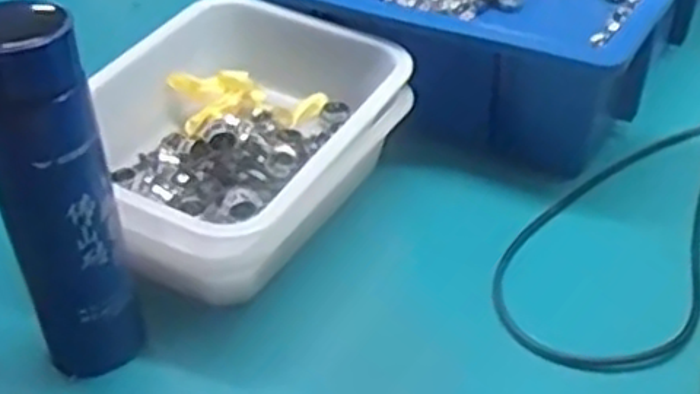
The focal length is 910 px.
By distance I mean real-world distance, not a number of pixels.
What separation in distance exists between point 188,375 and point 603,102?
1.147 feet

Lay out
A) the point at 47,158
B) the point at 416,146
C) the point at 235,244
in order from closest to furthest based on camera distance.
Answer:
the point at 47,158, the point at 235,244, the point at 416,146

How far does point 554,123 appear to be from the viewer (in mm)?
686

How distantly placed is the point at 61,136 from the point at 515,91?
34.6 centimetres

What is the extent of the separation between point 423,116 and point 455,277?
0.124 m

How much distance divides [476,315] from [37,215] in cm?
32.9

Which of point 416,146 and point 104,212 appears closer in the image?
point 104,212

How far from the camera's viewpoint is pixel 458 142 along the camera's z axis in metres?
0.708

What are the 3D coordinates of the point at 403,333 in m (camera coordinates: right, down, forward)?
(0.039, 0.099, 0.664)

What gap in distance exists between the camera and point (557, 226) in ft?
2.198

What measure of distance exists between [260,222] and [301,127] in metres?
0.163

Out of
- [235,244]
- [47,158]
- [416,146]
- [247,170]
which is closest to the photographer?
[47,158]

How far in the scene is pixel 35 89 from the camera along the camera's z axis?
44.6 centimetres

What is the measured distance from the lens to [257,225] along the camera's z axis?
0.563 metres

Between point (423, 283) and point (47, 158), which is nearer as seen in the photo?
point (47, 158)

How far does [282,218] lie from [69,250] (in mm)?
132

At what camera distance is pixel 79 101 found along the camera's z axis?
0.468 meters

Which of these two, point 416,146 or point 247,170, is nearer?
point 247,170

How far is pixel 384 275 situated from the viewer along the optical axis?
2.204 ft

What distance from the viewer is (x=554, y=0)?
0.920m

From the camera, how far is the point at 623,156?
2.355ft

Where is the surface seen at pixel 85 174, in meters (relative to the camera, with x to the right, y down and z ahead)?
(-0.144, -0.012, 0.491)

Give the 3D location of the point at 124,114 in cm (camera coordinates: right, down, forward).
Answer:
(-17.0, -6.2, 68.4)
